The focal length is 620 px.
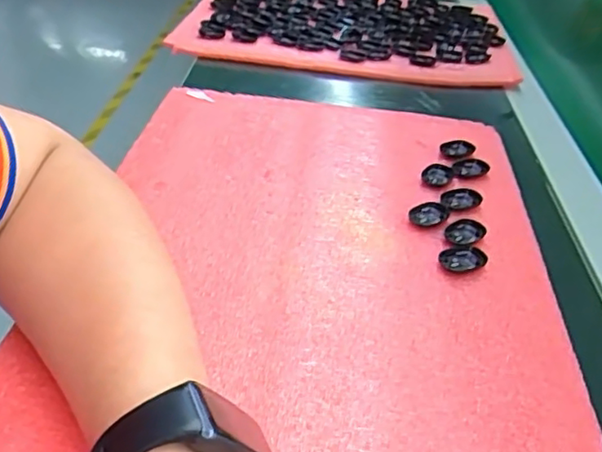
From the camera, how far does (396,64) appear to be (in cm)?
62.4

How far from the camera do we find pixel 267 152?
45.2 centimetres

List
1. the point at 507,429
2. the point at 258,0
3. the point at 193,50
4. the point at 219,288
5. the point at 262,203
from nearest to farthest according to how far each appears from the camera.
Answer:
the point at 507,429 < the point at 219,288 < the point at 262,203 < the point at 193,50 < the point at 258,0

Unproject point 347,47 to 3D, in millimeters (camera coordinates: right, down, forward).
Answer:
(48, -183, 640)

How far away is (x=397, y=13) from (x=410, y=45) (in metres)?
0.111

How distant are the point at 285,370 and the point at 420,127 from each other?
28.4 cm

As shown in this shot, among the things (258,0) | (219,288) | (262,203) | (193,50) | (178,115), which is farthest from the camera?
(258,0)

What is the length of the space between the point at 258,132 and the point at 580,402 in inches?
11.57

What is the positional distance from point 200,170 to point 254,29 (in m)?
0.298

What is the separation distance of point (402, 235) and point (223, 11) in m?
0.404

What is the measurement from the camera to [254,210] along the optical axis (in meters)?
0.389

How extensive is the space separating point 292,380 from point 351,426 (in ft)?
0.113

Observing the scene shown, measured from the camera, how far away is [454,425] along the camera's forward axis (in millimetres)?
268

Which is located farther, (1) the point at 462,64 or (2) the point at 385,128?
(1) the point at 462,64

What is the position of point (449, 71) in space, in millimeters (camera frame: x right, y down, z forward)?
(148, -155, 623)

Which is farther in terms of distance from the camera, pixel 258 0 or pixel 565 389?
pixel 258 0

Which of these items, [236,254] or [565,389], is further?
[236,254]

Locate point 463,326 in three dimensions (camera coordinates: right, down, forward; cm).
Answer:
(8.4, 5.2, 31.9)

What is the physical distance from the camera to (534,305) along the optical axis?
0.335 metres

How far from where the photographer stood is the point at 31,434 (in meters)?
0.252

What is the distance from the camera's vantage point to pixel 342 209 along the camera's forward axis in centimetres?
40.1

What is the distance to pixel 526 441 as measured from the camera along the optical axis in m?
0.264

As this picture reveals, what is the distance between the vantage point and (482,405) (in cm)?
27.8
